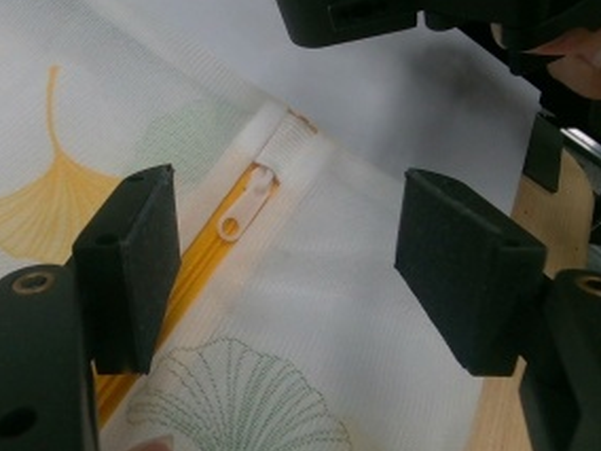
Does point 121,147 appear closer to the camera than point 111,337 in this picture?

No.

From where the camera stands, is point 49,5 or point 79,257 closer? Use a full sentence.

From the camera's viewpoint, the closer of point 49,5 and point 79,257 is point 79,257.

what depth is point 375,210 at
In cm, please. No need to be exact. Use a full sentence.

In camera coordinates, point 375,210 has a depth of 16 cm.

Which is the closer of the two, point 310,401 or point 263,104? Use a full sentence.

For point 310,401 versus point 263,104, closer to the camera is point 310,401.

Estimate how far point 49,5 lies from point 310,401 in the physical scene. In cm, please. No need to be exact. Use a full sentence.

Going straight from point 310,401 to point 49,5 covers 15 cm.

